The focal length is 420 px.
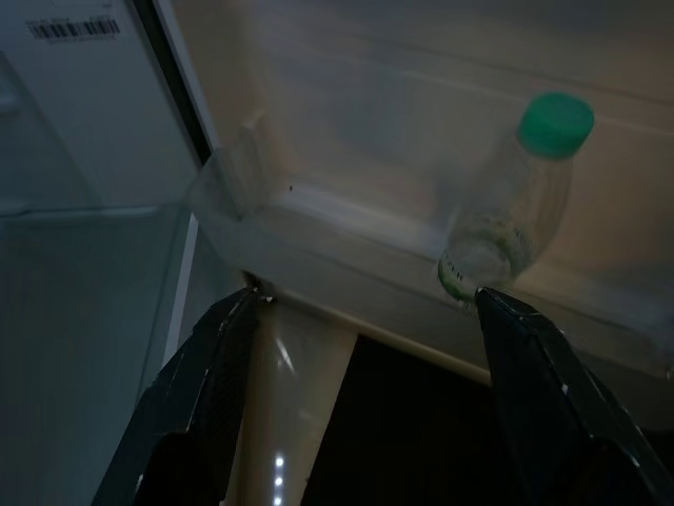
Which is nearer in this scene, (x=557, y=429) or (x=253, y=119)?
(x=557, y=429)

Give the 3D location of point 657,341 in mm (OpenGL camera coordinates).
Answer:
(246, -67, -324)

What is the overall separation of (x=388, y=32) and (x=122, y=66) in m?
0.226

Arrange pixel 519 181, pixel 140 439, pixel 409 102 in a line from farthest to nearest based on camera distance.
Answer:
pixel 409 102
pixel 519 181
pixel 140 439

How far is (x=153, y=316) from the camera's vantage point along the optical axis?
41.7 cm

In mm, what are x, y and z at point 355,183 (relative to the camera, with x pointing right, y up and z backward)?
(13, 65, -390)

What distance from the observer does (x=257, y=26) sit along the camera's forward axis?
30.7 centimetres

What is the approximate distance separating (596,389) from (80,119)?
449mm

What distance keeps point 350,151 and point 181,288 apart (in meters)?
0.221

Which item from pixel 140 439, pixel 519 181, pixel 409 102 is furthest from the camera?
pixel 409 102

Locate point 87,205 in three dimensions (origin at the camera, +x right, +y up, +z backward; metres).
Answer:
(-0.292, 0.057, -0.475)

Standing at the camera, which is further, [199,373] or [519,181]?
[519,181]

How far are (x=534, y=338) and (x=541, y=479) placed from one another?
0.080 feet

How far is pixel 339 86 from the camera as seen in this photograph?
31.7 cm

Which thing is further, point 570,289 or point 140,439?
point 570,289

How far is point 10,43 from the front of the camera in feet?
1.066

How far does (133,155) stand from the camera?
16.52 inches

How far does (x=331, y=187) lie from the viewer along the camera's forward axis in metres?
0.405

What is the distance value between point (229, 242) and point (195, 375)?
31.0 cm

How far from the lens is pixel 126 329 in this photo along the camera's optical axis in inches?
16.27

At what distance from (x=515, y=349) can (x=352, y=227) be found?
312 millimetres

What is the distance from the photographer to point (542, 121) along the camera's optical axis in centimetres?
18.6

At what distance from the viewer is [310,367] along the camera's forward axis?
673mm
